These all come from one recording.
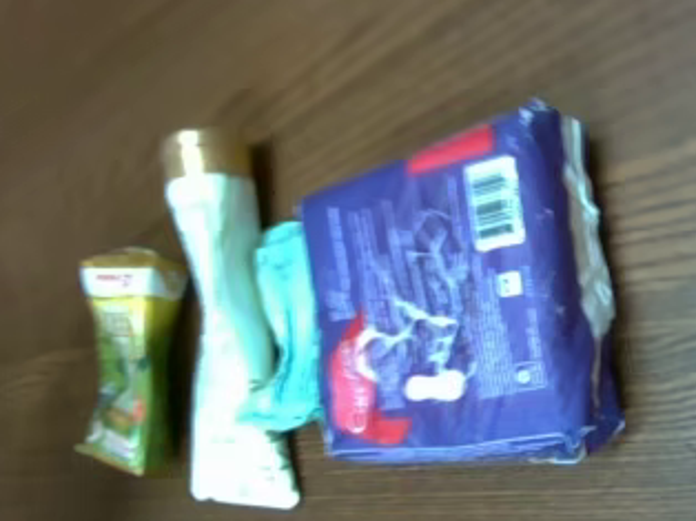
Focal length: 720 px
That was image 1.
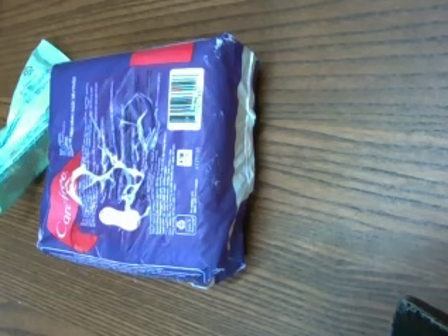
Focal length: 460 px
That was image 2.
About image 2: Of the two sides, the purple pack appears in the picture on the left.
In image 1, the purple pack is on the right.
